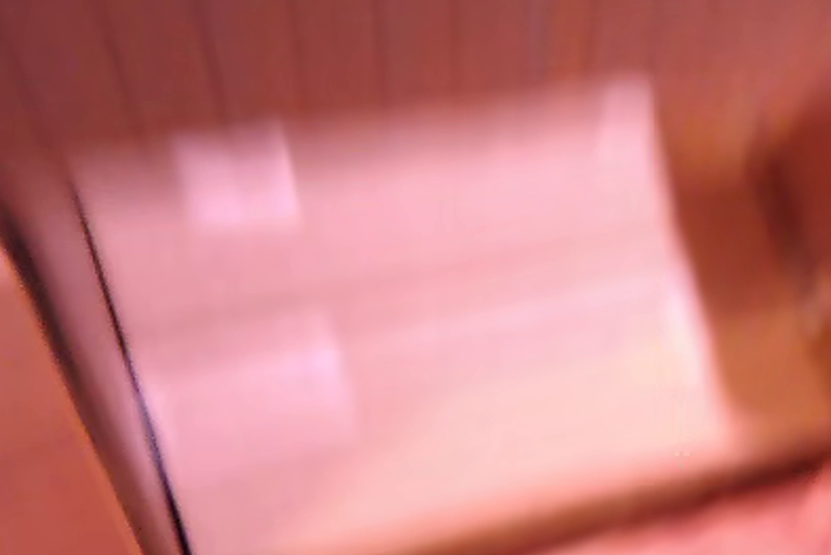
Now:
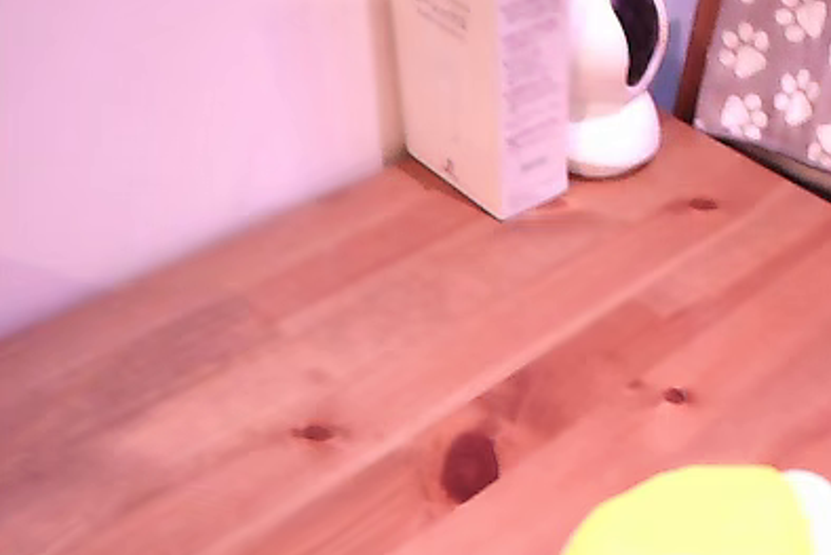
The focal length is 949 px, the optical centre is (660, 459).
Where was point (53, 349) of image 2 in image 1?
out of view
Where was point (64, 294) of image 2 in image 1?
out of view
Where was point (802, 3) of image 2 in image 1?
out of view
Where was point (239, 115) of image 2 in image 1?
out of view
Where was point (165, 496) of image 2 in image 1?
out of view
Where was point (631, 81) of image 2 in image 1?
out of view
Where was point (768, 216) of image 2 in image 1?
out of view
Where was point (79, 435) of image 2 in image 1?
out of view
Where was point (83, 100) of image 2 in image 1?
out of view
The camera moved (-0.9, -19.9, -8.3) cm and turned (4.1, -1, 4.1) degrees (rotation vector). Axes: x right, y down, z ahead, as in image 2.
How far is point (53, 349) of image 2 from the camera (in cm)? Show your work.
In image 1: out of view, so can't triangulate
Estimated depth ≈ 48.1 cm
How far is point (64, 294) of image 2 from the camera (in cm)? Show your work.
In image 1: out of view, so can't triangulate
Estimated depth ≈ 49.5 cm
